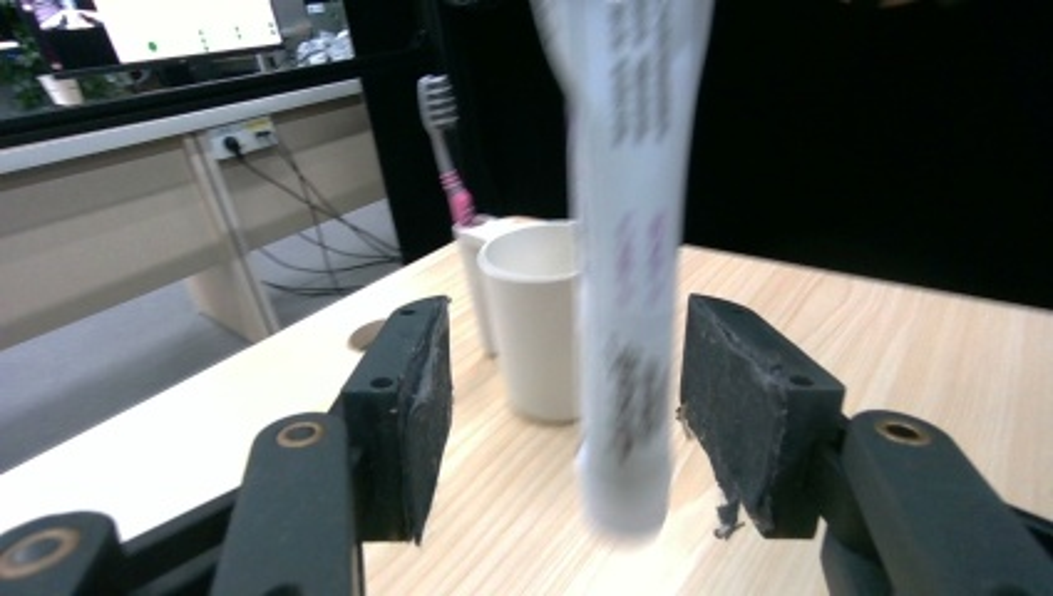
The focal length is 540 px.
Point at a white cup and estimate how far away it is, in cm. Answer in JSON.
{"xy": [535, 319], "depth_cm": 27.4}
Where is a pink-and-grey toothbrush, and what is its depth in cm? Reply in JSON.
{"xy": [438, 132], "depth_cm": 32.2}
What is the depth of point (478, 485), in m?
0.281
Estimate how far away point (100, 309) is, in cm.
129.6
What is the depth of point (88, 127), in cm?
82.1
